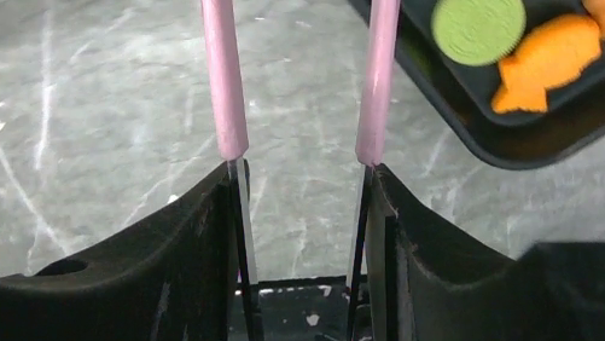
Is the orange fish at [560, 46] closer to the image's right edge than to its left edge?
(A) no
(B) yes
B
To push the orange fish off the nearer of the photo's left and right edges, which side of it do I poke, left or right?
(A) right
(B) left
B
